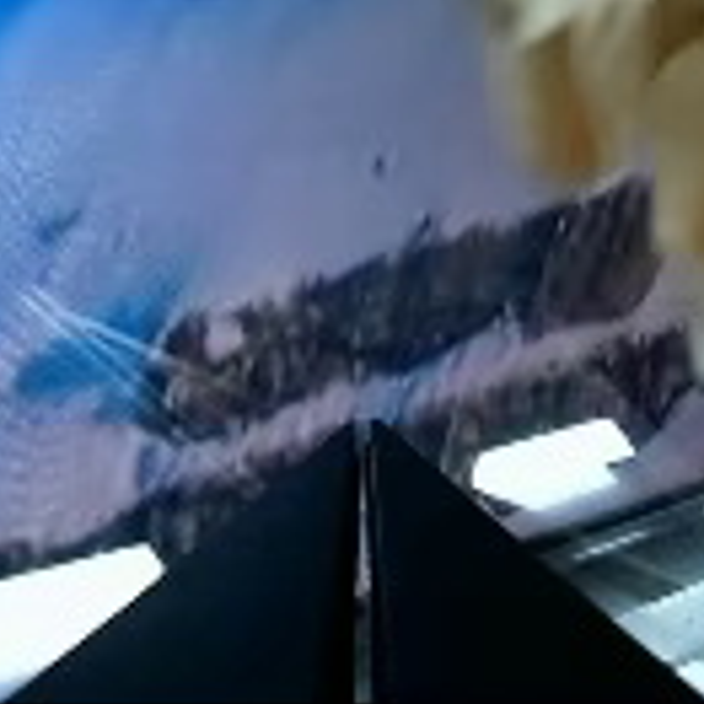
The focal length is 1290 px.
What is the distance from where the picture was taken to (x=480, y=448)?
0.386 meters

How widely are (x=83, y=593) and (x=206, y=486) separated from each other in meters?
0.039

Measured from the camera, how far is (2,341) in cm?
26.7

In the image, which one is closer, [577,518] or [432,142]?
[432,142]

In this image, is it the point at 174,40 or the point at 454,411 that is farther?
the point at 454,411

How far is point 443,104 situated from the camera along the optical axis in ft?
1.025

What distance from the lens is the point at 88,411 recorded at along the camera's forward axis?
11.38 inches

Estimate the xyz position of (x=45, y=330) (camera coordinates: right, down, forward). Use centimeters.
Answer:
(-6.4, -0.5, 27.2)

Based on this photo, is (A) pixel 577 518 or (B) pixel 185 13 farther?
(A) pixel 577 518

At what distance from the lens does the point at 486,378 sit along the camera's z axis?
37.2cm

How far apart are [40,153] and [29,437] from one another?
2.60 inches

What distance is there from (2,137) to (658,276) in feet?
0.744

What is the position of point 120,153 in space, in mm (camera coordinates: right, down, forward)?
(-47, -41, 263)

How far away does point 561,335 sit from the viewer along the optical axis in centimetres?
38.6

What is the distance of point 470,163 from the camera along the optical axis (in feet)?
1.076

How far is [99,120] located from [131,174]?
1.5 cm

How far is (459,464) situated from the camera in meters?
0.382

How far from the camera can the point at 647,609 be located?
1.615 ft

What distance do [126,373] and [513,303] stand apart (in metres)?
0.123

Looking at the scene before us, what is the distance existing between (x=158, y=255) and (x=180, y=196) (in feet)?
0.046

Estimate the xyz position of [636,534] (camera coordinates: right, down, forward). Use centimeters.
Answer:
(10.2, 6.6, 46.8)
